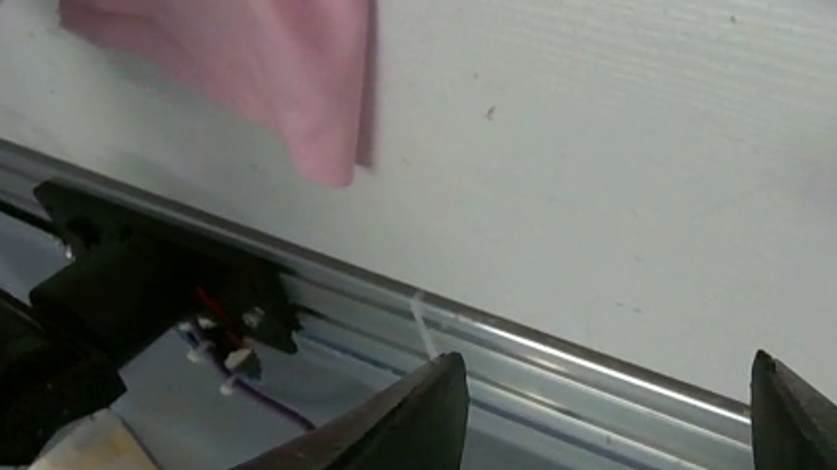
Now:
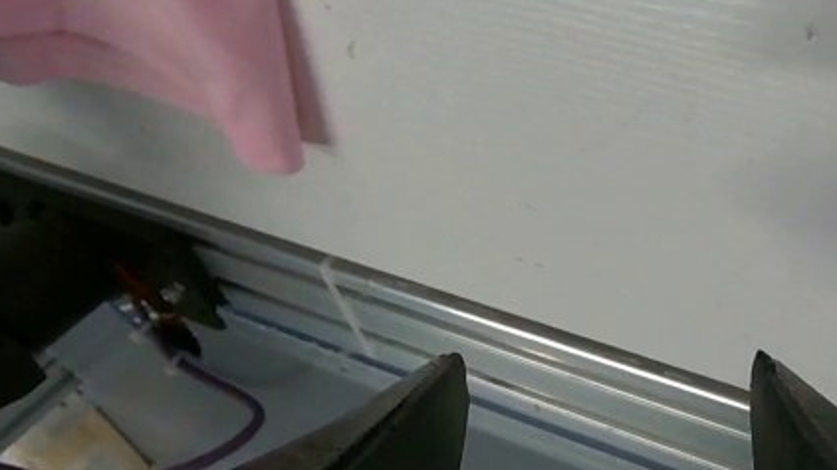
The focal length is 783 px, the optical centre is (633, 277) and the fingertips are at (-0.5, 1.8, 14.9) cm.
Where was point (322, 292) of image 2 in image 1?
[405, 323]
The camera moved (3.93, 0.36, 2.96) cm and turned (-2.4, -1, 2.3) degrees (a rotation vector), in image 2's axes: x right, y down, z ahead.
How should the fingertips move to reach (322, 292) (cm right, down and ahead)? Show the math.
Match in image 1: (405, 323)
Lens distortion: small
Without the rotation = (405, 323) rotated by (2.4, 1, -2.3) degrees = (422, 299)
Shift in x = 422 - 322 = 100 px
Pixels from centre = 422 - 633 = -211 px
Depth = (focal length × move right - pixels from centre × move ahead) / shift = (783 × 3.93 - (-211) × 2.96) / 100 = (3077.19 - (-624.56)) / 100 = 3701.75 / 100 = 37.0 cm
Right of the camera = (x - centre x) × depth / focal length = (322 - 633) × 37.0 / 783 = -14.7 cm
Down from the camera = (y - centre y) × depth / focal length = (292 - 277) × 37.0 / 783 = 0.7 cm
Offset = (right, down, depth) - fingertips = (-14.7, 0.7, 37.0) - (-0.5, 1.8, 14.9) = (-14.2, -1.1, 22.1) cm
Between the fingers? no
